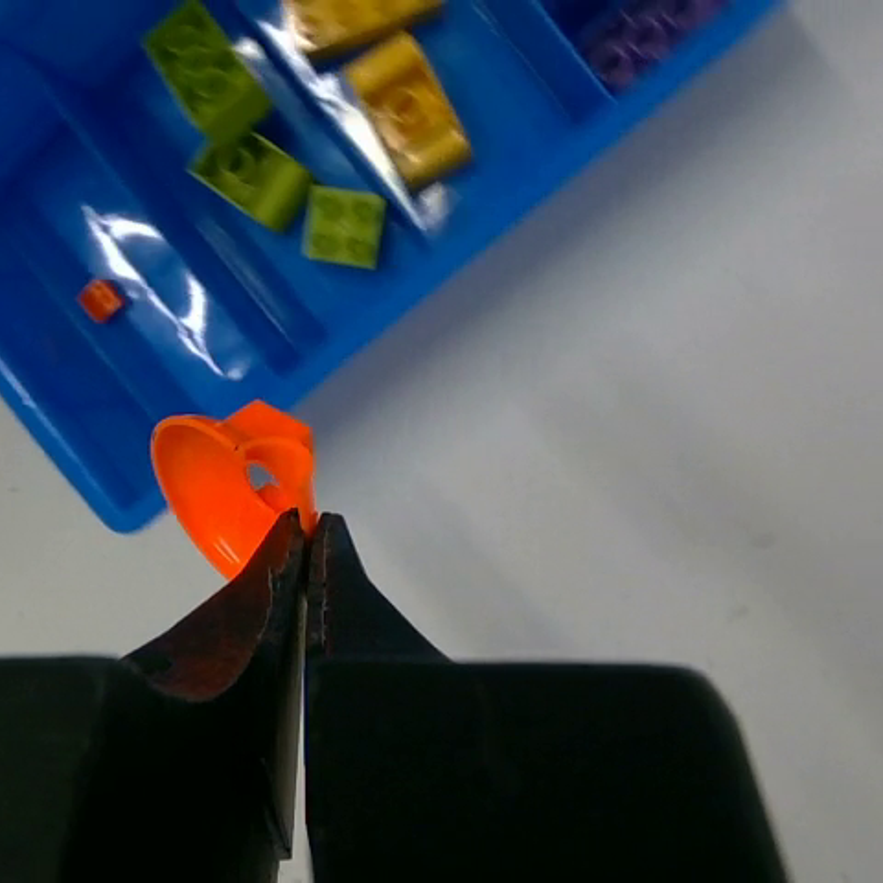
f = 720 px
How wide is the yellow lego at column 407, row 105, so I know how far to open the claw?
Answer: I'd put it at 3.2 cm.
The yellow lego at column 407, row 105: how long?
Answer: About 6.1 cm.
